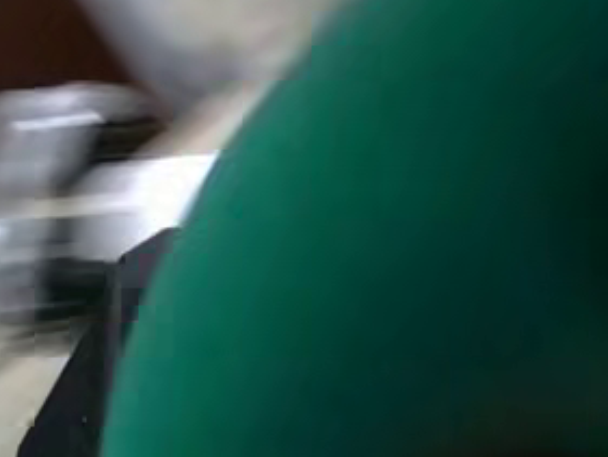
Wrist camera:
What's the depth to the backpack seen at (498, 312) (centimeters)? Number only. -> 5.3
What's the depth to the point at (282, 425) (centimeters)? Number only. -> 5.3
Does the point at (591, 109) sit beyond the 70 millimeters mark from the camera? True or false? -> false
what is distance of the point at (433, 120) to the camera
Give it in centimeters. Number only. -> 4.7
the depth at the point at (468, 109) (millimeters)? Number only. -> 47
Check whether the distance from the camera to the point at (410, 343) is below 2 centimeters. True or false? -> false
